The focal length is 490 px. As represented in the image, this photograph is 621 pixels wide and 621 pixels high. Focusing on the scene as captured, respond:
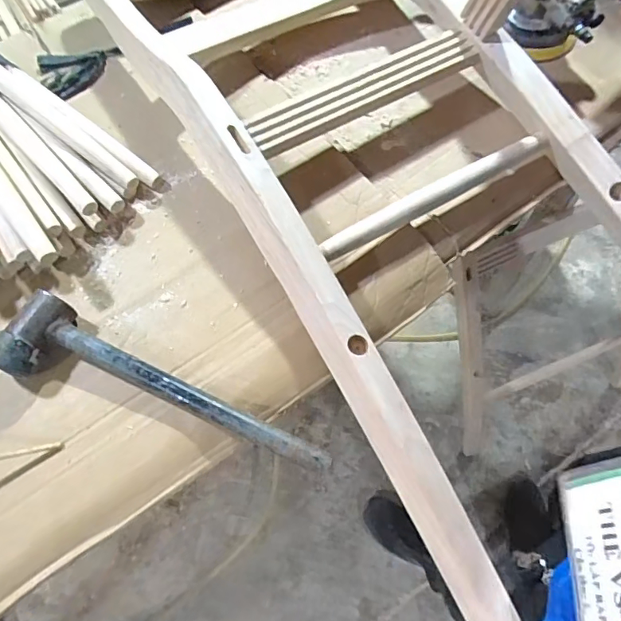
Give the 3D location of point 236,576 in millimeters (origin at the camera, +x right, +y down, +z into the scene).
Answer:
(-163, 589, 1098)

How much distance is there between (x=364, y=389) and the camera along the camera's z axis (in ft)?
1.431

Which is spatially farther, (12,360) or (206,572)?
(206,572)

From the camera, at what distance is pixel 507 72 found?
0.549 meters

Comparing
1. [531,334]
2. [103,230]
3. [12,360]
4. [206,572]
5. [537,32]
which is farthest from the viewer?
[531,334]

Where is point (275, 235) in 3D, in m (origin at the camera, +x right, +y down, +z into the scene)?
(-0.033, -0.072, 0.469)

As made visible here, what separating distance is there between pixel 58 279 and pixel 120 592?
0.891 metres

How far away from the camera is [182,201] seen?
0.561 meters

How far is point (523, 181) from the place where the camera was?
56.9cm

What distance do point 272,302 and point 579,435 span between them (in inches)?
40.64

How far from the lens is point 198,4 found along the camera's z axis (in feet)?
2.359

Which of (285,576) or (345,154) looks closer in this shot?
(345,154)

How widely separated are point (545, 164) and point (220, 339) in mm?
423

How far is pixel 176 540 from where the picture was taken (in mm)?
1140

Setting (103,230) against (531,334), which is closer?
(103,230)

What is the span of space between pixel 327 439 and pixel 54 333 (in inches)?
34.65

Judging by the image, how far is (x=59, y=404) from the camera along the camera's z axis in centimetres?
46.9

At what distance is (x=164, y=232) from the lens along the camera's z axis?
0.546m

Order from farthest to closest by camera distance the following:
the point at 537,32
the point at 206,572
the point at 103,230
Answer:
the point at 206,572 → the point at 537,32 → the point at 103,230

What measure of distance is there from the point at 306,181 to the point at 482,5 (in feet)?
0.879

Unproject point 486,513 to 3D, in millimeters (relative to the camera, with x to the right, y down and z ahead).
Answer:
(410, 471, 1162)

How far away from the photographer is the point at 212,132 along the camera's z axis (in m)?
0.499

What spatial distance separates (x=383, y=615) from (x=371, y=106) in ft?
3.395
